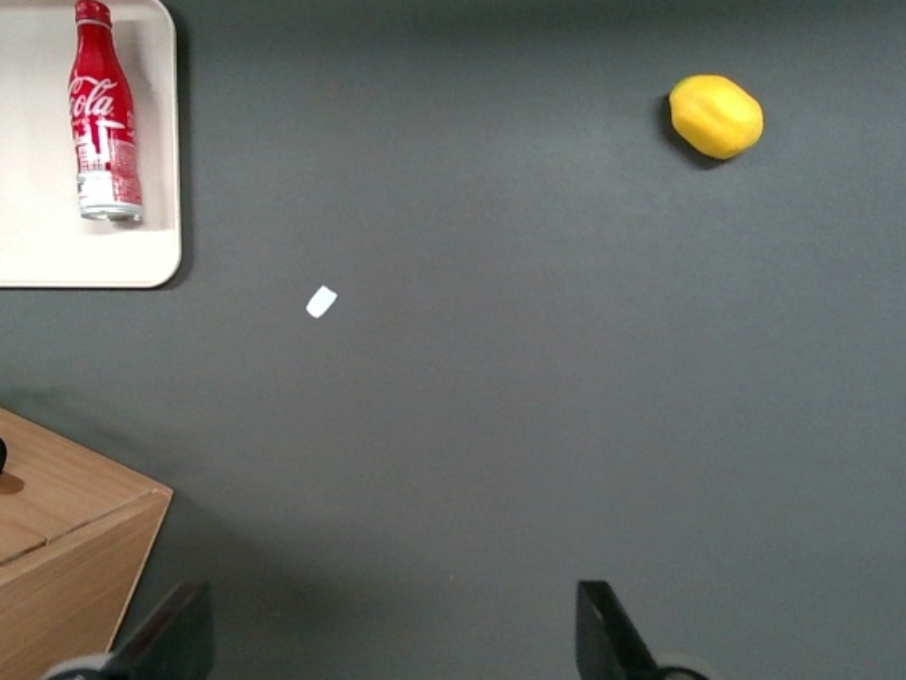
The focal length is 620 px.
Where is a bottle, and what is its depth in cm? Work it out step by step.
Pixel: (100, 89)
Opposite edges: (72, 113), (134, 108)
Apparent size = sqrt((134 - 72)**2 + (113 - 108)**2) = 62 px
Real size ~ 5.1 cm
Distance from the camera = focal length * real size / apparent size = 620 * 5.1 / 62 = 51.0 cm
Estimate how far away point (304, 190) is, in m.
0.576
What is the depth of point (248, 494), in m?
0.602
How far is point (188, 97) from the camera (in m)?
0.578
